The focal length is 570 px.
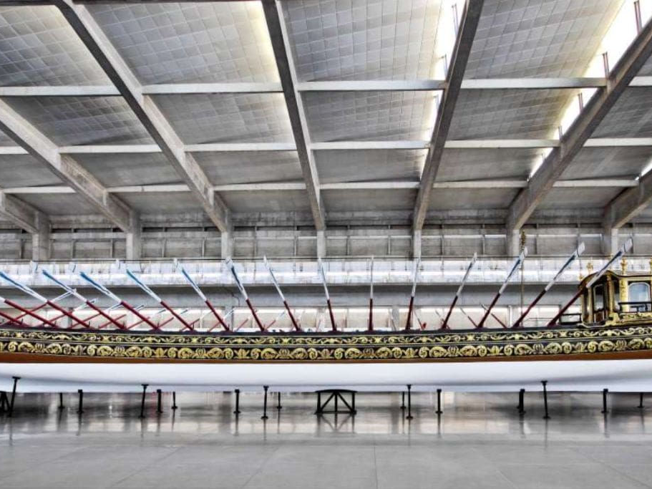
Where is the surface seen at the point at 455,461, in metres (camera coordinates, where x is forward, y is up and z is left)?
(5.94, -2.26, -1.35)

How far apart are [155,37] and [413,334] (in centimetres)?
1181

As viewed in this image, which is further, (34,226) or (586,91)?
(34,226)

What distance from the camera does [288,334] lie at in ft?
31.1

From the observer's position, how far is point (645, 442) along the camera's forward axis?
7.27m

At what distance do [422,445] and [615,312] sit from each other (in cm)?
429

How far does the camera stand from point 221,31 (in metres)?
16.0

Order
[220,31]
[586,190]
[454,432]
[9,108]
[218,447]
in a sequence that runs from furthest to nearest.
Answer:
[586,190], [9,108], [220,31], [454,432], [218,447]

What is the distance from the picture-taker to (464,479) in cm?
506

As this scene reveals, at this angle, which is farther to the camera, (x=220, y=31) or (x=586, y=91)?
(x=586, y=91)

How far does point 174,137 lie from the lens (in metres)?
21.6

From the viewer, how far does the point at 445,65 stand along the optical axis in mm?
18131

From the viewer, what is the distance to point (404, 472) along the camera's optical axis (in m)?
5.38

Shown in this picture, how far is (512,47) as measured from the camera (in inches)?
676

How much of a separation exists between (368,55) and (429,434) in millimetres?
12628

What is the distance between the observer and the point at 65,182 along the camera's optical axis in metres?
23.7

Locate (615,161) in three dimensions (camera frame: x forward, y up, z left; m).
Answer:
(25.00, 3.63, -12.68)

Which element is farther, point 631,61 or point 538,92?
point 538,92

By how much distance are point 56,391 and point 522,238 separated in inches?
390

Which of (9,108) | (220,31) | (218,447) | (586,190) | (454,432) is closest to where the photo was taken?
(218,447)

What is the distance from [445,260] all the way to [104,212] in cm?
1615

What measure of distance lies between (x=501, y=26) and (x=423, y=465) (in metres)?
13.8

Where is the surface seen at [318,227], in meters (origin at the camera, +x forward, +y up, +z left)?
(27.93, 0.85, 0.39)
